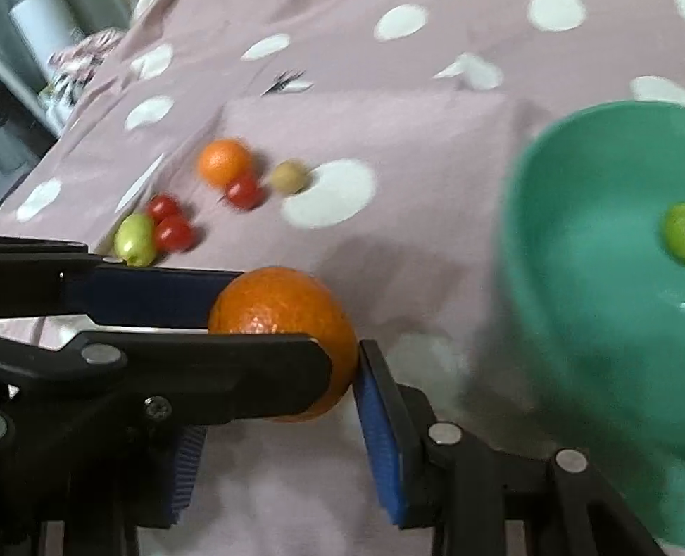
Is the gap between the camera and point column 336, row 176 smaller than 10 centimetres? no
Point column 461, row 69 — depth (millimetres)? about 351 millimetres
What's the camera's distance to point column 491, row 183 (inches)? about 9.5 inches
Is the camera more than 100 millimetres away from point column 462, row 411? yes
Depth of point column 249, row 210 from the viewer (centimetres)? about 33.1 centimetres
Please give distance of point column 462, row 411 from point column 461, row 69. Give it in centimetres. about 31.3 centimetres
